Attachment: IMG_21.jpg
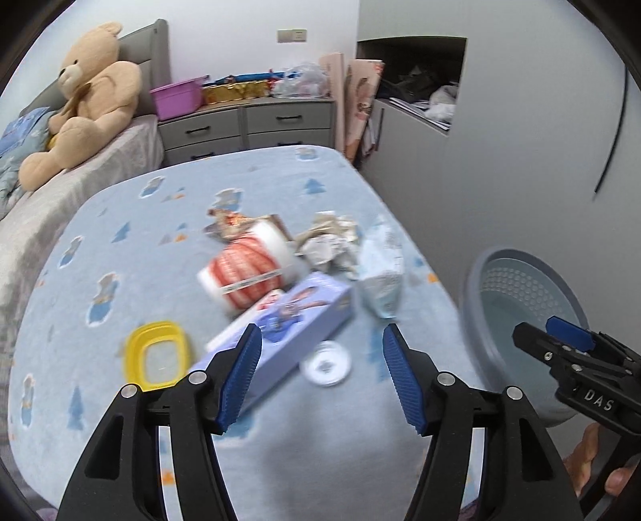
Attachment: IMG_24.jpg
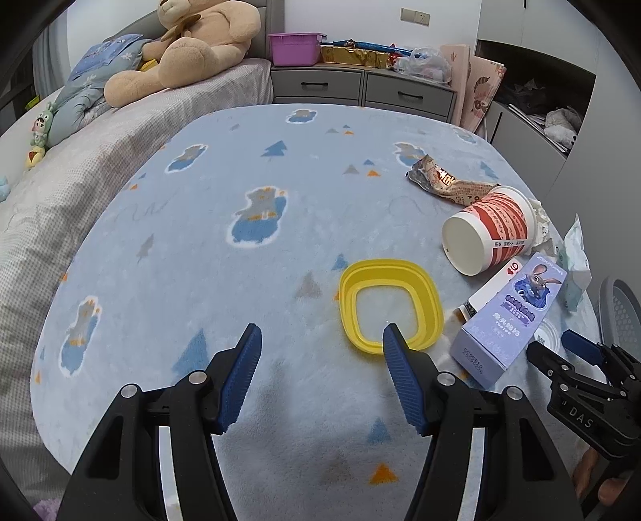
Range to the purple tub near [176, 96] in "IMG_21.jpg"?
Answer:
About 79.6 cm
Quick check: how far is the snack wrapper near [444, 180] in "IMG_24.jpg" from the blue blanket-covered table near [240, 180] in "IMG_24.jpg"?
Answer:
About 24.6 cm
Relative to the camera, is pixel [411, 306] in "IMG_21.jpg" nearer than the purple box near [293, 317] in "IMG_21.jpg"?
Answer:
No
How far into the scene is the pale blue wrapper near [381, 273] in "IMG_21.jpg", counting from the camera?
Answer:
About 20.6 cm
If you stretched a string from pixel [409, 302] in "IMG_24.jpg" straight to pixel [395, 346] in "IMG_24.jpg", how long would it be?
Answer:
About 8.5 cm
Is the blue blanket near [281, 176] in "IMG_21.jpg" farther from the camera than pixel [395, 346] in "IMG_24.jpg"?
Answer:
Yes
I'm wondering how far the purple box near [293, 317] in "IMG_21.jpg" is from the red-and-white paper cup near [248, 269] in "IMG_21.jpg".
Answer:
About 5.6 cm
